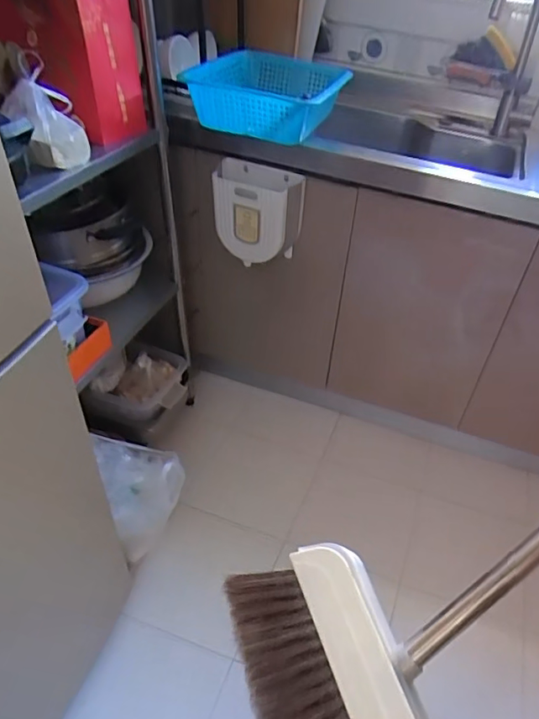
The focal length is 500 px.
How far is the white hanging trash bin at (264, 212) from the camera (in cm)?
112.8
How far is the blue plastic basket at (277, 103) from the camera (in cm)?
107.9
